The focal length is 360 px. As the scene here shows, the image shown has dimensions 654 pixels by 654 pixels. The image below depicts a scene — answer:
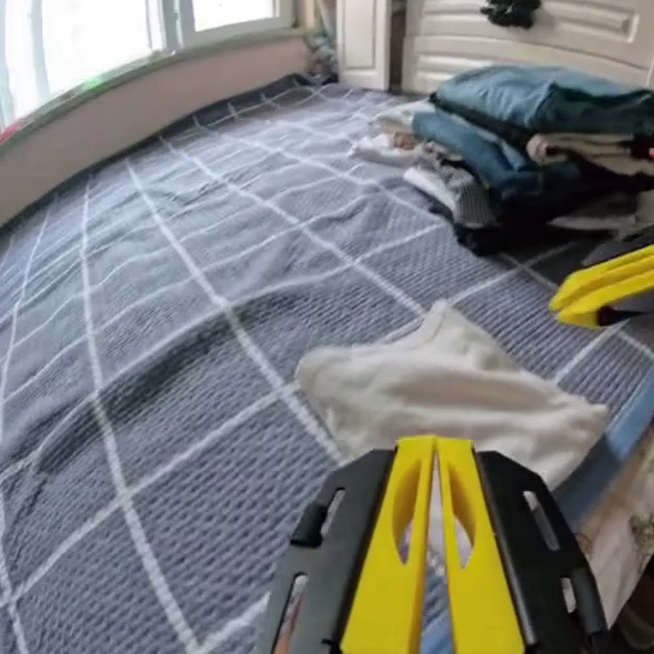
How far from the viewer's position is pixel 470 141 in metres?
0.434

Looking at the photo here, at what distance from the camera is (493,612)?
0.161 feet

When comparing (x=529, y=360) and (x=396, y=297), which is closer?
(x=529, y=360)

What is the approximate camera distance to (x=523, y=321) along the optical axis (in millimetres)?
361

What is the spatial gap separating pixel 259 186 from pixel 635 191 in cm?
66.8

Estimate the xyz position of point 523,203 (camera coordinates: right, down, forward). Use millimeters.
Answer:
(218, -161, 390)

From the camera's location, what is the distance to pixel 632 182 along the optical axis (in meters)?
0.363

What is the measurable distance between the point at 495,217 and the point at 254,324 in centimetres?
31.9

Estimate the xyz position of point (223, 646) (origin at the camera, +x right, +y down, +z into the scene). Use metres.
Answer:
(-0.086, 0.195, 0.176)

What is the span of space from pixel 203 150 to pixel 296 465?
1.152m

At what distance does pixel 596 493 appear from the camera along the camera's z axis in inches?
7.94

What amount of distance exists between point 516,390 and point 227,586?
0.876ft

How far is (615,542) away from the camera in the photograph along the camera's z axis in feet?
0.582

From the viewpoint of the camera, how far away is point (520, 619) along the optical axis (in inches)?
1.79

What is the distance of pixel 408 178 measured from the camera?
2.087 feet

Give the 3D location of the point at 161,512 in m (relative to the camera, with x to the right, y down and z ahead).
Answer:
(-0.145, 0.137, 0.264)

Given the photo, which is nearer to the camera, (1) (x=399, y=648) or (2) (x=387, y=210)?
(1) (x=399, y=648)

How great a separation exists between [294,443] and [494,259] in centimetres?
35.2

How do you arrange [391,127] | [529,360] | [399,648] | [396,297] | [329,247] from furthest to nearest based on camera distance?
[391,127]
[329,247]
[396,297]
[529,360]
[399,648]

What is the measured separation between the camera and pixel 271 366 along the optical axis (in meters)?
0.365

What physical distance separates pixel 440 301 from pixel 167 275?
405mm

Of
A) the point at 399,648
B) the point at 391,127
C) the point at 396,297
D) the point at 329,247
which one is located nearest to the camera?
the point at 399,648
